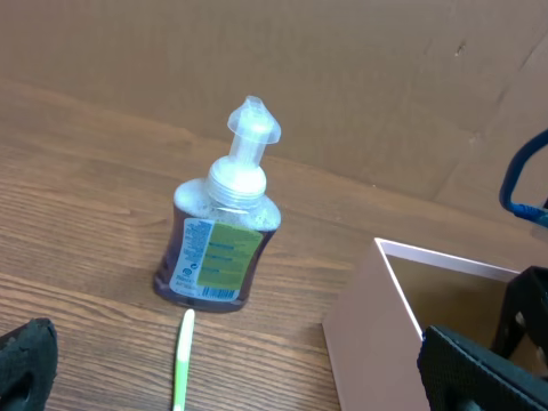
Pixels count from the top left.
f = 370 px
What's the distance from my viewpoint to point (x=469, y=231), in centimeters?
Somewhere near 62.7 centimeters.
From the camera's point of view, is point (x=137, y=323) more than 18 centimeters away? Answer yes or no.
yes
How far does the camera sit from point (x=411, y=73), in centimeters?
Depth: 55.9 centimeters.
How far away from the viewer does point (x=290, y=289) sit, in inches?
I'd estimate 14.4 inches.
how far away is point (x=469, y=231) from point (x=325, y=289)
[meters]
roughly 0.361 meters
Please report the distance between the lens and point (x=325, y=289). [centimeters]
Its depth is about 38.4 centimeters.
